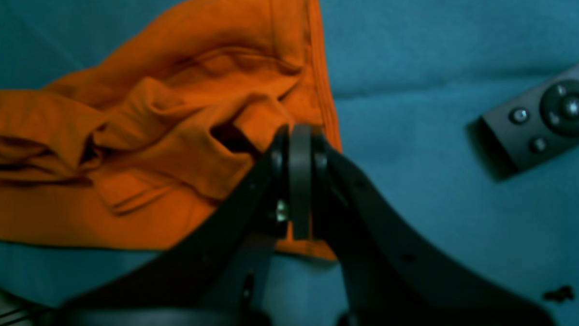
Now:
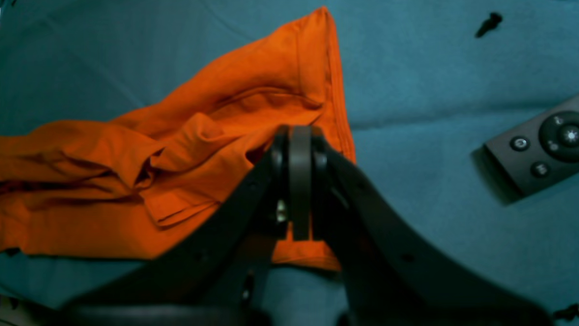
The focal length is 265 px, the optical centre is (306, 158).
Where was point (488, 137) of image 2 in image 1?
[485, 108]
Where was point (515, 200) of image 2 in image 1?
[508, 176]
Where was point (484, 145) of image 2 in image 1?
[480, 117]
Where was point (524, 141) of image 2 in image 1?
[523, 113]
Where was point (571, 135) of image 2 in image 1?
[573, 107]
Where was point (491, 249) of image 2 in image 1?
[481, 229]
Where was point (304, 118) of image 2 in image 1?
[280, 85]
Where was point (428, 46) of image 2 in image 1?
[422, 1]
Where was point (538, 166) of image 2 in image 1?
[537, 141]
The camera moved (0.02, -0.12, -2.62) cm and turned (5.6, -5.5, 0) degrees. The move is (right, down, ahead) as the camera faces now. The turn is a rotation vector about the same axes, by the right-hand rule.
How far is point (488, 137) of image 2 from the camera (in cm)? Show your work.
In image 1: (485, 108)
Lens distortion: small
With the camera's turn undone = (485, 108) rotated by (-5.6, 5.5, 0) degrees = (522, 132)
Disparity in x = 522 - 488 = 34 px
Pixels from centre = 522 - 306 = 216 px
Depth = (focal length × move right - pixels from centre × move ahead) / disparity = (265 × 0.02 - 216 × (-2.62)) / 34 = (5.3 - (-565.92)) / 34 = 571.22 / 34 = 16.8 cm
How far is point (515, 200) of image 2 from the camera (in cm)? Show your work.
In image 1: (508, 176)
Lens distortion: small
With the camera's turn undone = (508, 176) rotated by (-5.6, 5.5, 0) degrees = (554, 205)
Disparity in x = 554 - 515 = 39 px
Pixels from centre = 554 - 306 = 248 px
Depth = (focal length × move right - pixels from centre × move ahead) / disparity = (265 × 0.02 - 248 × (-2.62)) / 39 = (5.3 - (-649.76)) / 39 = 655.06 / 39 = 16.8 cm
